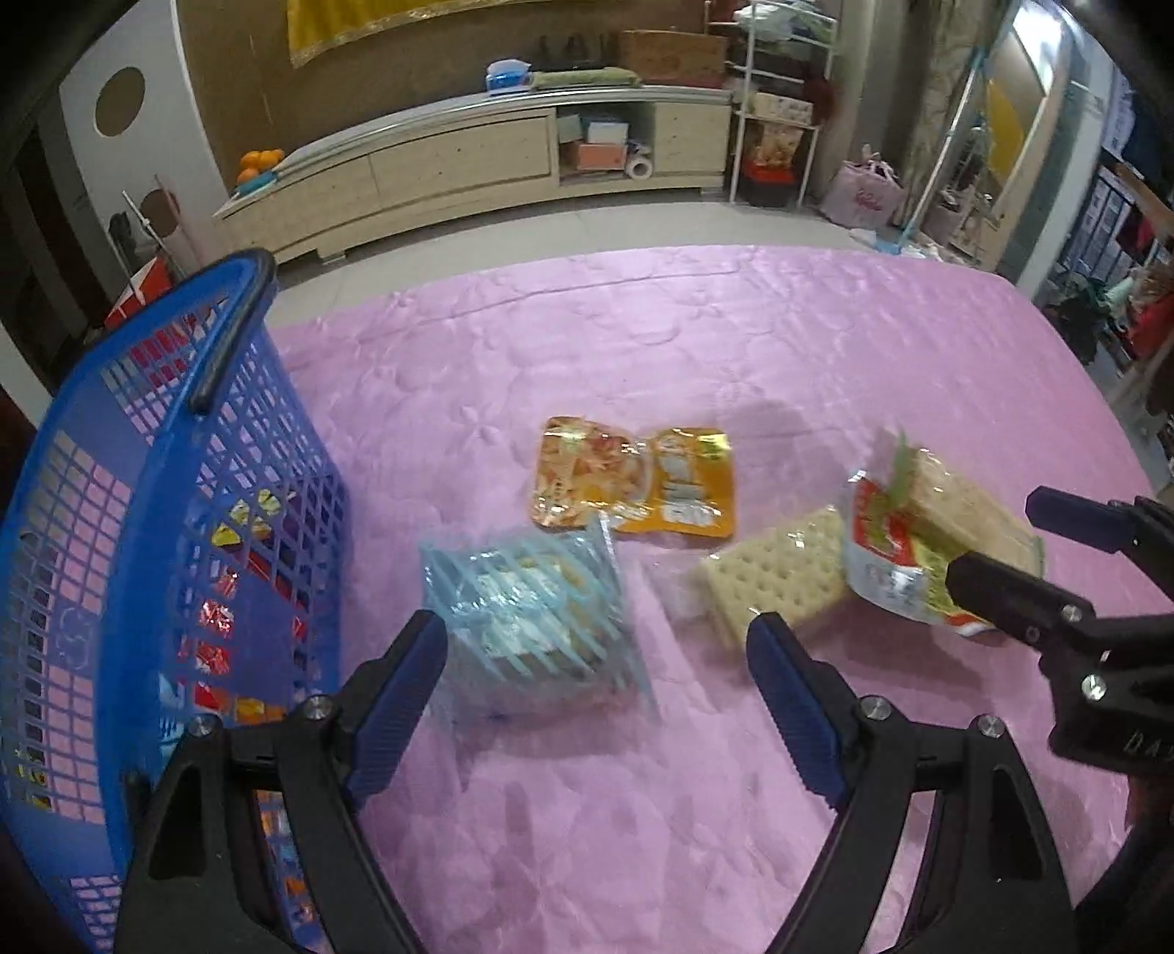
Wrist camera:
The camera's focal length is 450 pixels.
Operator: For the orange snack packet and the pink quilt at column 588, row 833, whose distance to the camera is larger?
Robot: The orange snack packet lies farther out.
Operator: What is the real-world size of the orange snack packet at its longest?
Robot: About 3.6 in.
